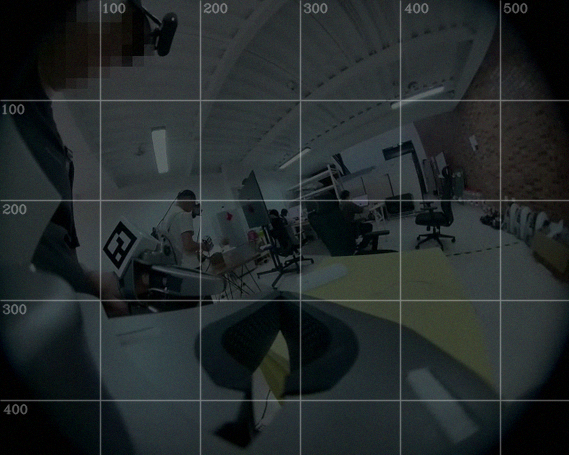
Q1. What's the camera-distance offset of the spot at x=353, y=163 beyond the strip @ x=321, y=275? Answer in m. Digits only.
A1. 5.53

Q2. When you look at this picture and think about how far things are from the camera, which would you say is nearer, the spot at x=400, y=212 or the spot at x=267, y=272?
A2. spot at x=267, y=272

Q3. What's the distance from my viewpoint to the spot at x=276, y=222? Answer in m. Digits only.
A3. 2.26

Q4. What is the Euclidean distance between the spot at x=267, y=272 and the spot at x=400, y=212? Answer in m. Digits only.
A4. 3.99

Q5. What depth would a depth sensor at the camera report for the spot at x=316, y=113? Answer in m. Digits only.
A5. 2.27

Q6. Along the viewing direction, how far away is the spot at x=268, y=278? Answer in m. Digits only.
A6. 2.39

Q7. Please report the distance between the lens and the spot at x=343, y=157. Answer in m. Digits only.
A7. 6.10

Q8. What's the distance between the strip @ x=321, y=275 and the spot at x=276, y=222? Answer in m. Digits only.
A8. 1.76

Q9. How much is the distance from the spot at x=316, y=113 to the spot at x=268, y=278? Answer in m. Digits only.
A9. 3.48

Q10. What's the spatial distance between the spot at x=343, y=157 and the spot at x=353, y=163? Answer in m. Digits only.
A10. 0.60

